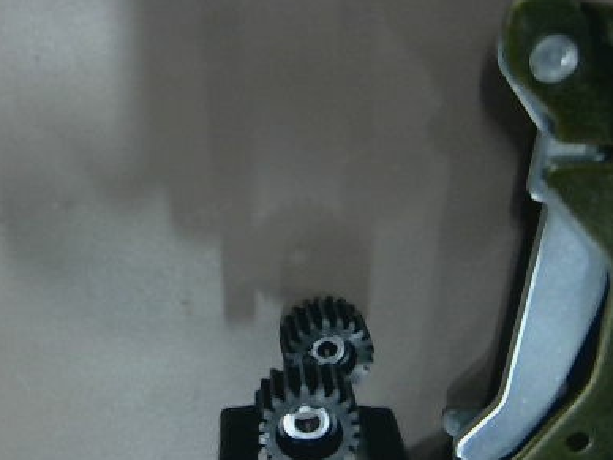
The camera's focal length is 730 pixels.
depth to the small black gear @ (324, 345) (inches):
7.0
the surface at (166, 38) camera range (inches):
5.8
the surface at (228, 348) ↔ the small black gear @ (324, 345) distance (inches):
1.0
